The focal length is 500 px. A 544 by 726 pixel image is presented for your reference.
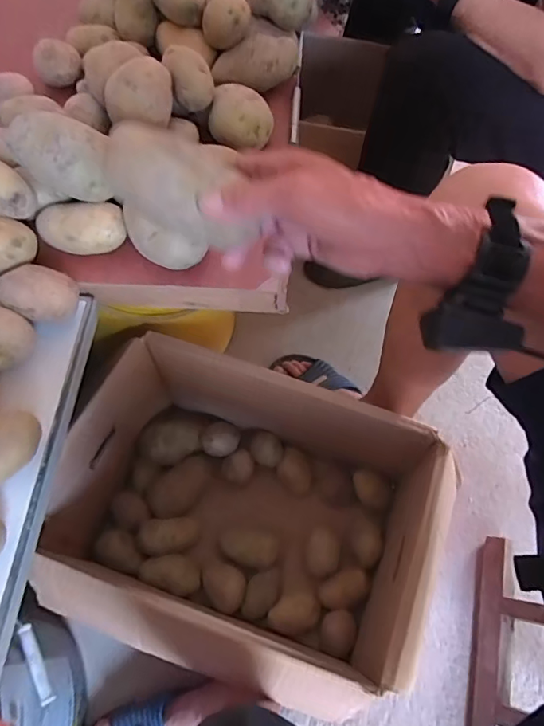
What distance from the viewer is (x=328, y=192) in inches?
12.31

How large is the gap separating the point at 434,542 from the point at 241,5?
626 millimetres

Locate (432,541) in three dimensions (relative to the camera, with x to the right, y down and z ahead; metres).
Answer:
(0.173, 0.190, 0.534)

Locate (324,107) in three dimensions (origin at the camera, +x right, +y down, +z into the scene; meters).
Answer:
(0.113, -0.545, 1.026)

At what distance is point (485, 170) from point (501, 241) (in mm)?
151

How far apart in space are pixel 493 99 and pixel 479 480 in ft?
1.846

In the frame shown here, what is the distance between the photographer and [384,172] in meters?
0.731

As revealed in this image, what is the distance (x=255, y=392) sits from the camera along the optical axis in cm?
65.9

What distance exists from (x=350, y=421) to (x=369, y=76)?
74.3cm

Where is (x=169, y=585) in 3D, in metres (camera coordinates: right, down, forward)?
(-0.139, 0.304, 0.714)

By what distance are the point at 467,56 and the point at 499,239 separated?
1.327 ft

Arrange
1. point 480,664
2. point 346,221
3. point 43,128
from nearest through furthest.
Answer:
point 346,221, point 43,128, point 480,664

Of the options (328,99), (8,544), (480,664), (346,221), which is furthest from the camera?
(328,99)

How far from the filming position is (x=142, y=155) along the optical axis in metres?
0.330

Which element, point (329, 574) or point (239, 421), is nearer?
point (329, 574)

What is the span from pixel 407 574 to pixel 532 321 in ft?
1.084

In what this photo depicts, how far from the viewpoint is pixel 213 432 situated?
2.538 feet

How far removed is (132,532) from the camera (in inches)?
29.25

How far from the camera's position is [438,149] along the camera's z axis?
68.5 cm

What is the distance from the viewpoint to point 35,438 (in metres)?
0.404

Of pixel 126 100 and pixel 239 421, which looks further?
pixel 239 421

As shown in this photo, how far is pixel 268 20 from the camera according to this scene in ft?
1.932

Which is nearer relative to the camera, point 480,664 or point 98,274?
point 98,274
